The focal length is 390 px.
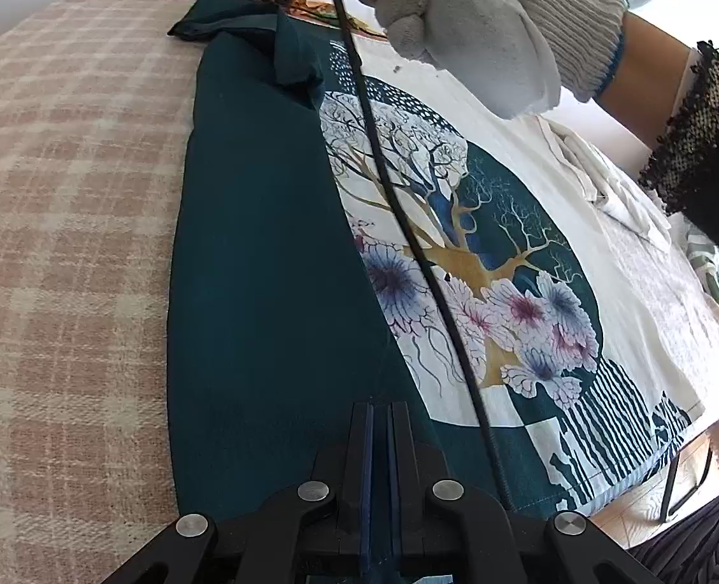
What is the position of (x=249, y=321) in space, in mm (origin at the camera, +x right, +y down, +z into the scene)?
(-37, 10, 128)

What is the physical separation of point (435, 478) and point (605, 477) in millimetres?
135

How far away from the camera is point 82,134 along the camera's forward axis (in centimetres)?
14.9

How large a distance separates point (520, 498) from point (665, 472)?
3.206 feet

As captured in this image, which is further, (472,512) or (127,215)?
(127,215)

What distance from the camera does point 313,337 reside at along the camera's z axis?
0.437 feet

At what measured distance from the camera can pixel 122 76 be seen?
19.1 centimetres

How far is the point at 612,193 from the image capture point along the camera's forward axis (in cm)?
39.0

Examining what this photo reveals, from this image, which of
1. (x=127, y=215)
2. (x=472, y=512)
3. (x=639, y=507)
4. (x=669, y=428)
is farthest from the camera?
(x=639, y=507)

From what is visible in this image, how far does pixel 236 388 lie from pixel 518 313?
143 mm

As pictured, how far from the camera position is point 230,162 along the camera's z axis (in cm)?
16.8

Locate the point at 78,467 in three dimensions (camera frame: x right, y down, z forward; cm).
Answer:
(-7.9, 4.7, 8.0)

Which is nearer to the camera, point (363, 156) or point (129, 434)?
point (129, 434)

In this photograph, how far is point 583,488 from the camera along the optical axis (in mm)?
139

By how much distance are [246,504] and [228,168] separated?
13.7cm

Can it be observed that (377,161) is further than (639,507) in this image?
No

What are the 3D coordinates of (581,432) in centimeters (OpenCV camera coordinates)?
(10.8, 6.8, 16.1)

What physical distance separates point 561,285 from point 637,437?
11.0 cm

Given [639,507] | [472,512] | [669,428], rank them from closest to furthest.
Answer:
[472,512]
[669,428]
[639,507]

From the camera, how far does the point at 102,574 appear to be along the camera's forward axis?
6.5 cm

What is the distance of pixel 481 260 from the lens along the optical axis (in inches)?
7.95

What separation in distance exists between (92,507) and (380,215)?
0.562 feet

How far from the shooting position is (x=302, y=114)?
0.215m
